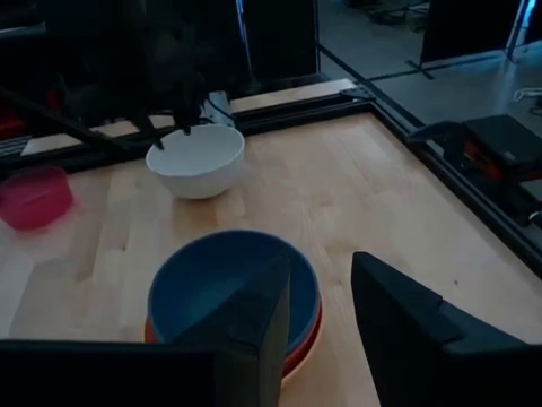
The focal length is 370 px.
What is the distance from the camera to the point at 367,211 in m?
0.523

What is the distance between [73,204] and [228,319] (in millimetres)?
635

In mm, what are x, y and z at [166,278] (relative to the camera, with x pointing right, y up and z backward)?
(-93, -67, -331)

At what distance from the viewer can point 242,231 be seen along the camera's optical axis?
14.12 inches

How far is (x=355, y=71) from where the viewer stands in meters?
3.334

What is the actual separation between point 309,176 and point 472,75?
3145mm

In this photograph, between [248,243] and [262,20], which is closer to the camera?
[248,243]

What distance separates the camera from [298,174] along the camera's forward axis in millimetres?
612

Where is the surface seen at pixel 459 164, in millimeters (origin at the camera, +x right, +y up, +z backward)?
(294, 61, -563)

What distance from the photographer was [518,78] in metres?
2.938

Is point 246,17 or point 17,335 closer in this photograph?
point 17,335

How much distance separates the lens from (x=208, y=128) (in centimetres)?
61.9

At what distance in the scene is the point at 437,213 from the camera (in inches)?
19.84

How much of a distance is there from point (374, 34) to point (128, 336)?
14.719 feet

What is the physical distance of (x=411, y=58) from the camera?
347.9 centimetres

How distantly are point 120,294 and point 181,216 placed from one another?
148 mm

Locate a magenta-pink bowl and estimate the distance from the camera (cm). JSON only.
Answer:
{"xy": [28, 195], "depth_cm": 59.9}

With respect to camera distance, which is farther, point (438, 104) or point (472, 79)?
point (472, 79)
